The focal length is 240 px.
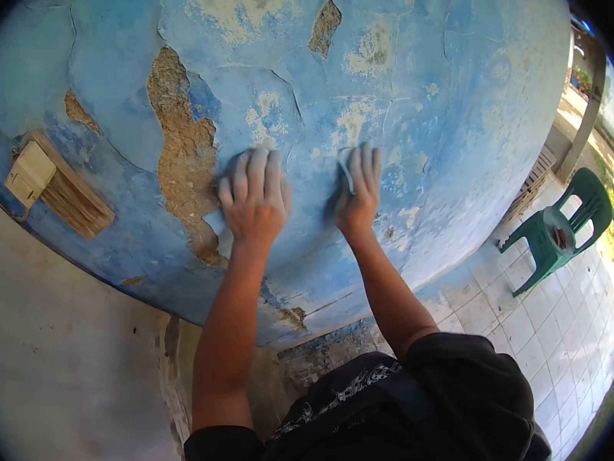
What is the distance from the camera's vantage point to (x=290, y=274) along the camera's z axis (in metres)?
0.604

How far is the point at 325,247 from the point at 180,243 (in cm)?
32.7

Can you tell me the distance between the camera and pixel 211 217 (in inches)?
13.86

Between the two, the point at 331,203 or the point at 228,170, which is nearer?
the point at 228,170

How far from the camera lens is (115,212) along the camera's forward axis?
0.263 metres

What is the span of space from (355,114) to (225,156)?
19.2cm

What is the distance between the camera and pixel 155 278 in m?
0.412

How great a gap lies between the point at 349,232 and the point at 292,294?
0.357 meters

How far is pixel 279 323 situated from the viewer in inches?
35.03

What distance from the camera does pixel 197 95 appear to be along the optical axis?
21.0 centimetres

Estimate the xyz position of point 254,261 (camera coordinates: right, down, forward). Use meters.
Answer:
(-0.077, 0.046, 0.340)

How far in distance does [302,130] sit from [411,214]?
16.48 inches

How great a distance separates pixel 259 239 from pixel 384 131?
26.2 centimetres

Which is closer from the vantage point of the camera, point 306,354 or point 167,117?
point 167,117

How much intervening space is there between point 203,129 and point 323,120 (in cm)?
15.9

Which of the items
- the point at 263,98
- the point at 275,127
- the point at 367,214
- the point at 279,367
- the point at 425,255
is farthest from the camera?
the point at 279,367

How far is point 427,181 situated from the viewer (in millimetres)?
495

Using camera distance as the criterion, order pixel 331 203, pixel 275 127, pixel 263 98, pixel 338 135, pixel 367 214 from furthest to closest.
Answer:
1. pixel 331 203
2. pixel 367 214
3. pixel 338 135
4. pixel 275 127
5. pixel 263 98

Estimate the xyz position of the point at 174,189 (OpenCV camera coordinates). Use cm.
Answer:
(-18.4, -5.9, 28.9)

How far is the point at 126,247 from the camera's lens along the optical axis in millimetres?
318

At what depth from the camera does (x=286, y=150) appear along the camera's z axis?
1.038 feet

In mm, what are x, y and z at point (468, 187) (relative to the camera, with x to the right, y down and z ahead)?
(524, -140, 621)

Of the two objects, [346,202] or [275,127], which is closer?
[275,127]
